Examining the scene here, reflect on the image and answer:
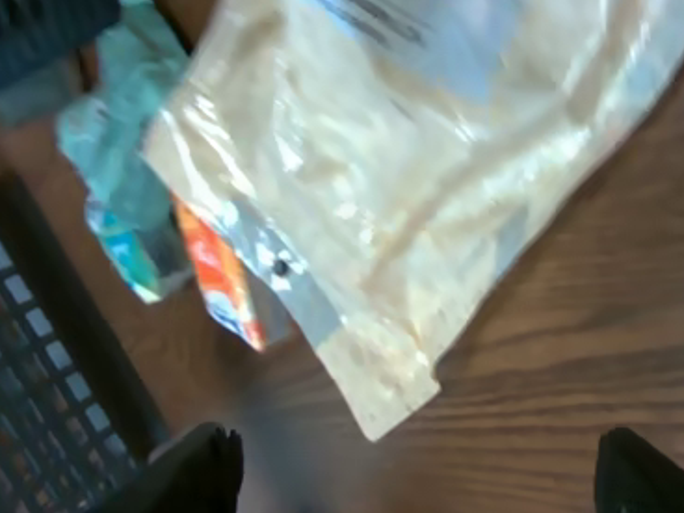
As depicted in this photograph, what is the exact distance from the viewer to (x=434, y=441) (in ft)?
0.864

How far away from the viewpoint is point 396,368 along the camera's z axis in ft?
0.731

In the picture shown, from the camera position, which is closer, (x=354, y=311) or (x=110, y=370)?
(x=354, y=311)

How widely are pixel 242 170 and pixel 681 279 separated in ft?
0.533

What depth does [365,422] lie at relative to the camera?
0.236 m

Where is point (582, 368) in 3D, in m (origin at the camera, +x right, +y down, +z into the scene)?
(0.073, 0.034, 0.175)

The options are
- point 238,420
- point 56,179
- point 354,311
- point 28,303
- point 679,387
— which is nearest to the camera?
point 679,387

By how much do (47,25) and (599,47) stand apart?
0.421 feet

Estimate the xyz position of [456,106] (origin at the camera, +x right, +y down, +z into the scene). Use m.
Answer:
(0.024, -0.031, 0.123)

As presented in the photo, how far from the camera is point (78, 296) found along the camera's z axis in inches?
25.64

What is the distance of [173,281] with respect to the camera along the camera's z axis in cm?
37.4

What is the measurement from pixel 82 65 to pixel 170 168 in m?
0.149

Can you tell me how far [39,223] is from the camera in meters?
0.641

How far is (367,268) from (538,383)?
2.75 inches

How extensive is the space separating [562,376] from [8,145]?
58.9 cm

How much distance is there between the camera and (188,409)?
57.6 cm

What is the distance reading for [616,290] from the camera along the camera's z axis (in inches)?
5.99

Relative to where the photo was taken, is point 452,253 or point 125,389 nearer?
point 452,253

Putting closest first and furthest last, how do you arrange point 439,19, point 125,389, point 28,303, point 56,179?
point 439,19 < point 56,179 < point 28,303 < point 125,389

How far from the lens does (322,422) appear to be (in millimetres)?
351

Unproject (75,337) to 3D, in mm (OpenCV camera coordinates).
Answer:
(-259, 79, 643)

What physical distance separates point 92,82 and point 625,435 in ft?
1.185

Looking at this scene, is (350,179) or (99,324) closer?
(350,179)
